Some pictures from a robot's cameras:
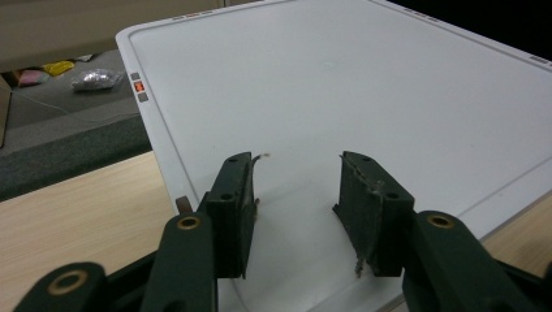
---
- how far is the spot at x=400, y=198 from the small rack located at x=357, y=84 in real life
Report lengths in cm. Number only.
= 12.1
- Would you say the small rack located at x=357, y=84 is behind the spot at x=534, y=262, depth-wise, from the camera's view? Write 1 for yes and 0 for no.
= 0
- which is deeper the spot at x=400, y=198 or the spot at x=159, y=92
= spot at x=159, y=92
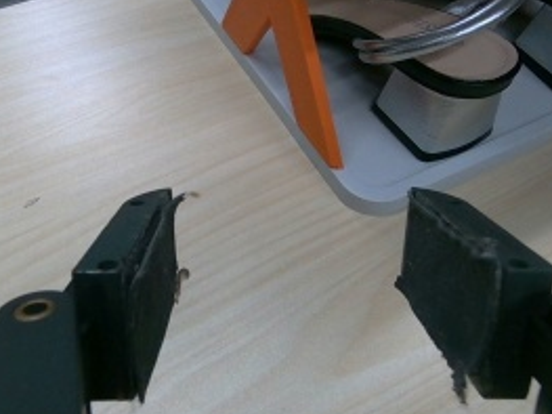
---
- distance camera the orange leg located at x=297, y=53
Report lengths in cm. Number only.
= 22.2
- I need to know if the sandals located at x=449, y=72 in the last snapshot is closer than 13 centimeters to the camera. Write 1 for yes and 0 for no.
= 0
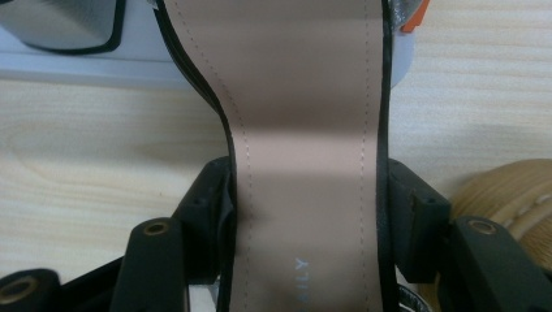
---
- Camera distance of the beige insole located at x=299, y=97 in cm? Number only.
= 7.7
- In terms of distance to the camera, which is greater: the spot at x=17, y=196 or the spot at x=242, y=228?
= spot at x=17, y=196
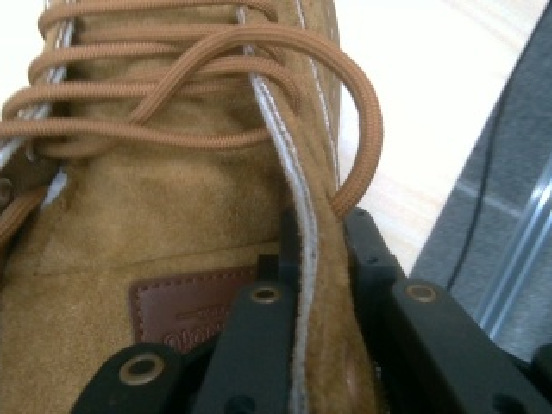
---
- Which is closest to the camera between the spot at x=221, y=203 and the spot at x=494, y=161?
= spot at x=221, y=203
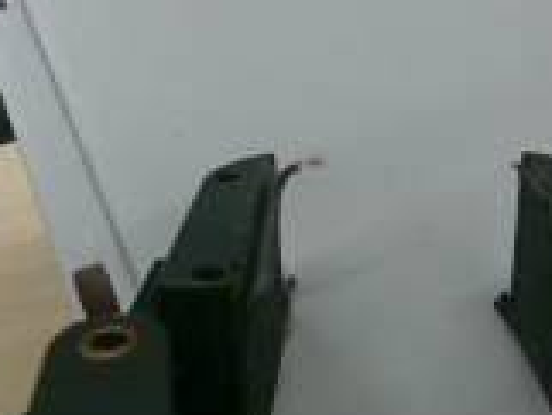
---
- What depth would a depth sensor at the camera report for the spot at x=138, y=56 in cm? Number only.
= 15.3
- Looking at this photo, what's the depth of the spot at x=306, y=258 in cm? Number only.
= 10.2
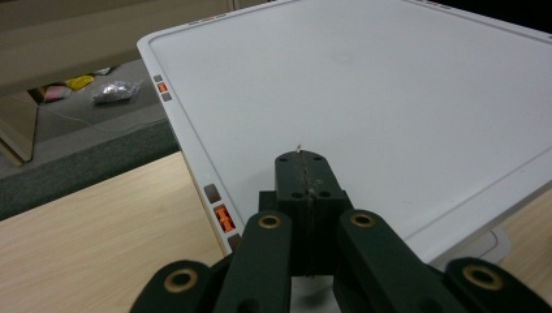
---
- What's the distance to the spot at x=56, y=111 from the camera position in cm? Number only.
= 159.8
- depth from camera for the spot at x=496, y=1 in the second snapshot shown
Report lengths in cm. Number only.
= 18.7
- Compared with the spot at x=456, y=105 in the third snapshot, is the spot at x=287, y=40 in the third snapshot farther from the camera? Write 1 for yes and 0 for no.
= 0
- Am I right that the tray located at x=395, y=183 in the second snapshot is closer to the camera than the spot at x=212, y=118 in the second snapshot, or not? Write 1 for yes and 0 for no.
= 1
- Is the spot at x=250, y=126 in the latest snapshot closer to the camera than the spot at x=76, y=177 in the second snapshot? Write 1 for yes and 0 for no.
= 1
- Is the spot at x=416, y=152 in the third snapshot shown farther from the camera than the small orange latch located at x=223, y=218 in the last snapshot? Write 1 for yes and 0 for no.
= 1
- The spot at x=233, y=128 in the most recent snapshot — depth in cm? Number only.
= 14.9
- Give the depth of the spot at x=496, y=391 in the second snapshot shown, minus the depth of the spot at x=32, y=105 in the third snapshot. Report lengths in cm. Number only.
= -7.4
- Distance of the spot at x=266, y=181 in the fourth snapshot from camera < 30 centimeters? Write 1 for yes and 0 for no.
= 1
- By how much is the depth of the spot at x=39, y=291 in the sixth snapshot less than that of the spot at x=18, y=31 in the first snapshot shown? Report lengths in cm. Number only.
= 80.4
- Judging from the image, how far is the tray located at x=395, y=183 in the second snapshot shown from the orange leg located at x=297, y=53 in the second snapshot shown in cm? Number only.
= 8.3
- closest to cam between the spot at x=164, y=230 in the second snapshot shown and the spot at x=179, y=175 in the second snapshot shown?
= spot at x=164, y=230 in the second snapshot shown
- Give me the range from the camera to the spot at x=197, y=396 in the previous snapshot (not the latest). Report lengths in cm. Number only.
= 7.6
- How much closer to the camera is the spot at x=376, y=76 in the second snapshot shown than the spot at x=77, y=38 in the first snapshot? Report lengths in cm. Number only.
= 88.0
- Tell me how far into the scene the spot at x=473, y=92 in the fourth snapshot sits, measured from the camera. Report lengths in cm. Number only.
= 20.1
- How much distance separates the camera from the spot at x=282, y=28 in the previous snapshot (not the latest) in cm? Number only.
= 15.8
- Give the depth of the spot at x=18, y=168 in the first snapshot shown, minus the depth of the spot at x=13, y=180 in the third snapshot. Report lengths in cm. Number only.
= 101.5
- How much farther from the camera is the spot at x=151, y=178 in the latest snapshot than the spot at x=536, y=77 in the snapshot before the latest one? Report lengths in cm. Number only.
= 21.2
